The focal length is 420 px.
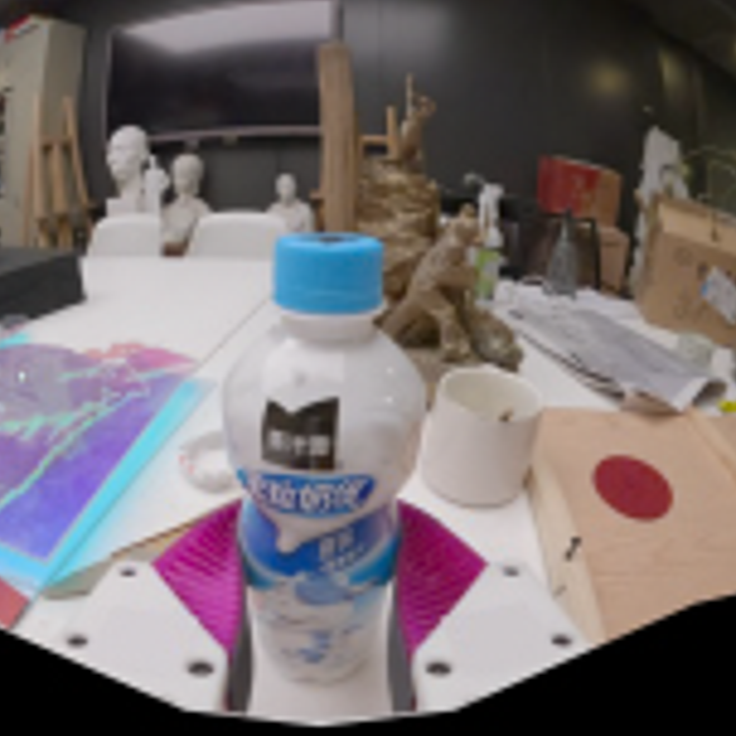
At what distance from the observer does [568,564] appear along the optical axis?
0.738 feet

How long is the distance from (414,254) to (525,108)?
2.23 metres

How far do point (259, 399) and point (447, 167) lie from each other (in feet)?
8.05

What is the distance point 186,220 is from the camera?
207.5 centimetres

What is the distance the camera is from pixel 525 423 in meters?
0.28

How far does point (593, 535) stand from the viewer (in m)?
0.27

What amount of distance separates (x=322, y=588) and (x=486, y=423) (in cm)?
19.0

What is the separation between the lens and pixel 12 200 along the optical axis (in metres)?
1.85

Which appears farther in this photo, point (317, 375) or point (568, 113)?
point (568, 113)

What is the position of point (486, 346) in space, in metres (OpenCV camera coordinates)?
(0.130, -0.023, 0.452)

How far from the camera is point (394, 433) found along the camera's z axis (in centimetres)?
9.5

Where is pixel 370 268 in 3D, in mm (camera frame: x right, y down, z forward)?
(1, -22, 92)

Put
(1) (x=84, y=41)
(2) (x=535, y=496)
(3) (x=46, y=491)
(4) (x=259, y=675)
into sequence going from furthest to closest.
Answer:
(1) (x=84, y=41)
(2) (x=535, y=496)
(3) (x=46, y=491)
(4) (x=259, y=675)

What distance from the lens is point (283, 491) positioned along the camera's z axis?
93mm

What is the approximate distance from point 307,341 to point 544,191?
2.34m

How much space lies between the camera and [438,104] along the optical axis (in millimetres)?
2051

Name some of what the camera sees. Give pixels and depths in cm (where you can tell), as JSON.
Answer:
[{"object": "small white cup", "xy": [481, 433], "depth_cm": 27.7}, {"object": "iridescent sheet", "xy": [31, 452], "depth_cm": 24.0}, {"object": "water bottle", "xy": [322, 472]}, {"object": "white table", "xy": [176, 302], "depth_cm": 69.9}]

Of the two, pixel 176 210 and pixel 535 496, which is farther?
pixel 176 210
